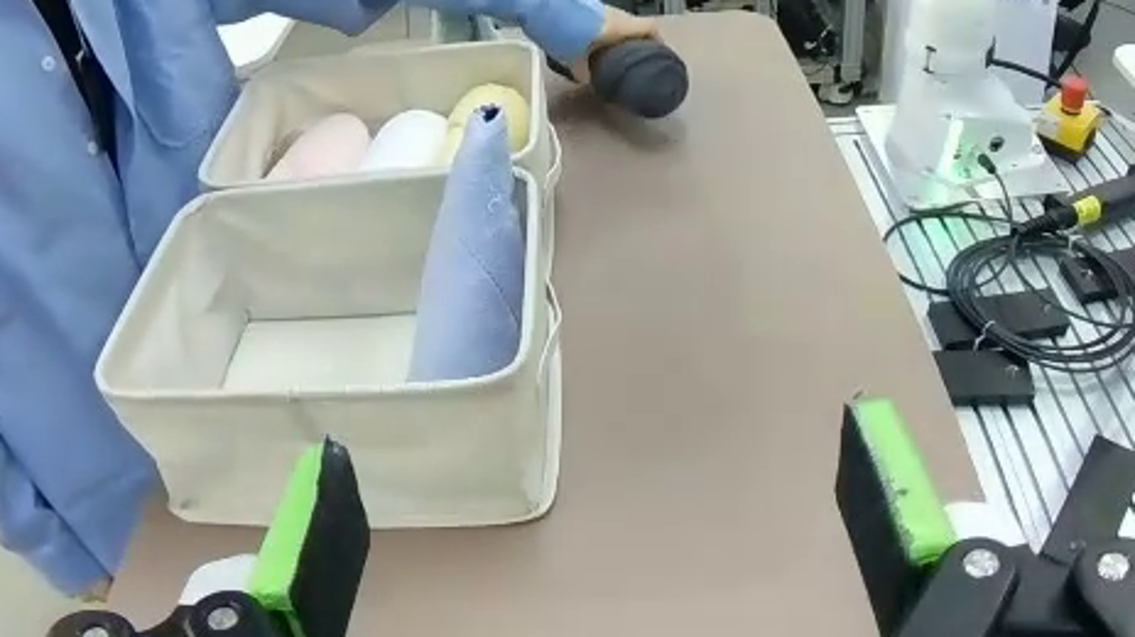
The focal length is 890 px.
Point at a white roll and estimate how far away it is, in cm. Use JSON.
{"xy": [405, 143], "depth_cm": 82.3}
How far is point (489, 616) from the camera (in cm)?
50.2
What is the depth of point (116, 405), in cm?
50.9
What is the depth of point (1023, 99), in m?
1.109
